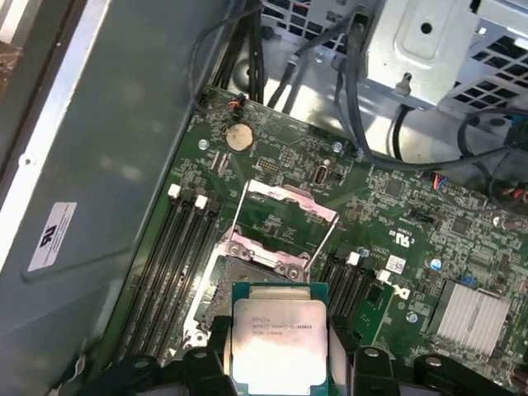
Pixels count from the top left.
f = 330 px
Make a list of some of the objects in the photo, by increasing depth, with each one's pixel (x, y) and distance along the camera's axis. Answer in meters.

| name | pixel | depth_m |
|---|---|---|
| black cable | [355, 38] | 0.180 |
| black cable | [340, 27] | 0.219 |
| black cable | [193, 92] | 0.234 |
| silver finned heatsink | [469, 318] | 0.236 |
| black cable | [463, 144] | 0.236 |
| black cable | [463, 145] | 0.236 |
| black cable | [510, 207] | 0.242 |
| green computer motherboard | [435, 257] | 0.247 |
| black cable | [450, 200] | 0.247 |
| black cable | [404, 110] | 0.253 |
| black cable | [259, 56] | 0.255 |
| black cable | [252, 70] | 0.257 |
| black cable | [222, 78] | 0.261 |

